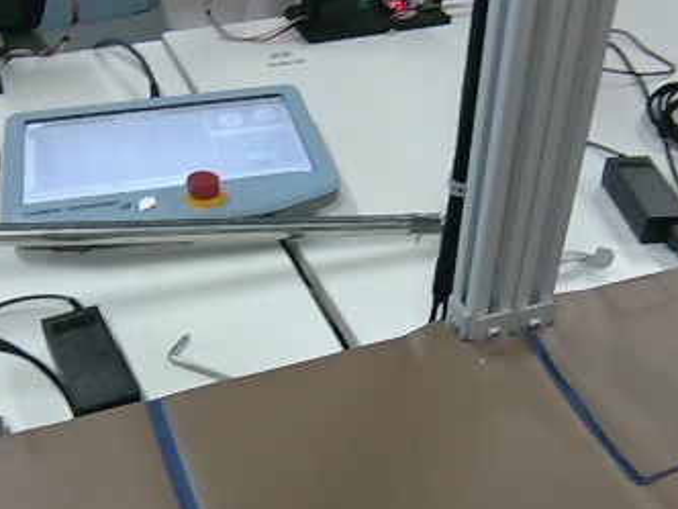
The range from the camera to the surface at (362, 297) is 779 mm.
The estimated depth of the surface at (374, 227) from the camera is 825 mm.
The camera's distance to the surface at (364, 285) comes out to 791 mm.
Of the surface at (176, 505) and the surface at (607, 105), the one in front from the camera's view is the surface at (176, 505).
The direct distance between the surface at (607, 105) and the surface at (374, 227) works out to 387 mm.
